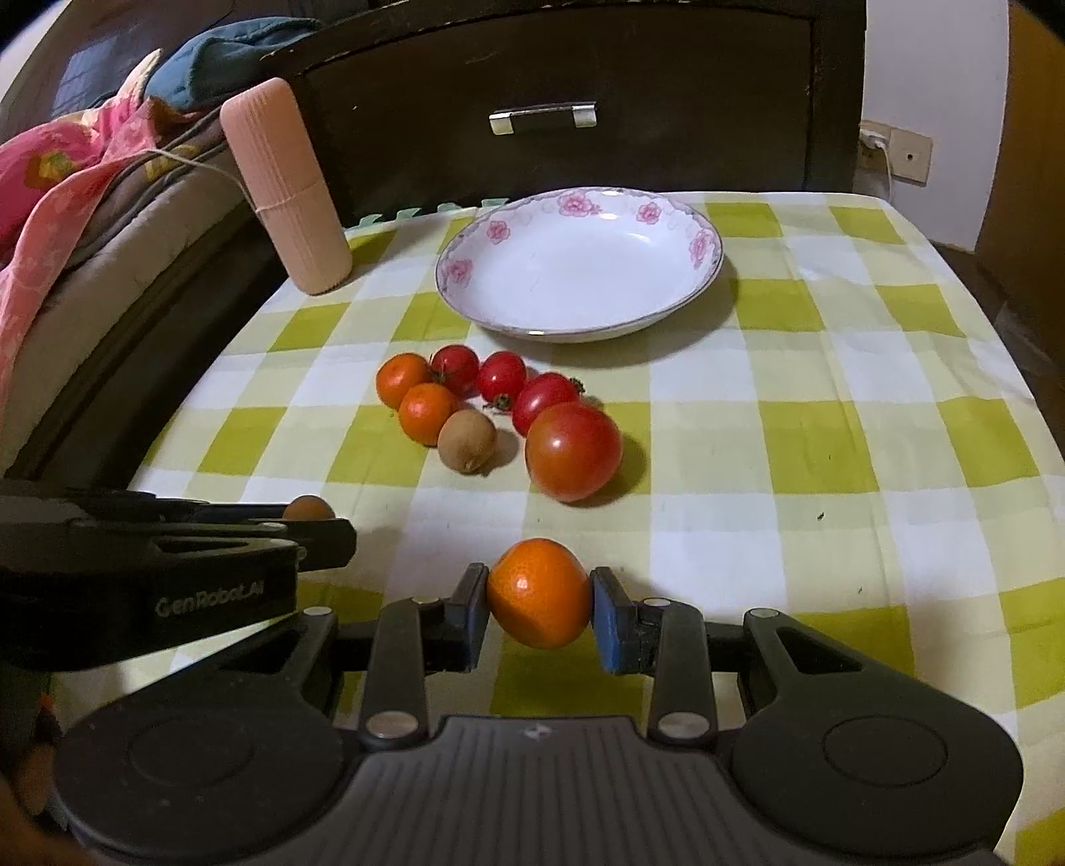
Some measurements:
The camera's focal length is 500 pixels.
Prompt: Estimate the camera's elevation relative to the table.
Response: Roughly 18.7 cm.

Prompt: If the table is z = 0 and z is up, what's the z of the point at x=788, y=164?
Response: Roughly 3.7 cm.

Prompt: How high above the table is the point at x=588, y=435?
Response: Roughly 3.3 cm.

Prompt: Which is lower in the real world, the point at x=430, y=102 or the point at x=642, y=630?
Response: The point at x=642, y=630.

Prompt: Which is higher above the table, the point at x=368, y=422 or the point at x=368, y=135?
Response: The point at x=368, y=135.

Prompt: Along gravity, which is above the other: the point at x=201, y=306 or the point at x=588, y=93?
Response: The point at x=588, y=93.

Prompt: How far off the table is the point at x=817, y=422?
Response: Roughly 0.0 cm.

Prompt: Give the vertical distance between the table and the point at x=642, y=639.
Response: Roughly 8.4 cm.

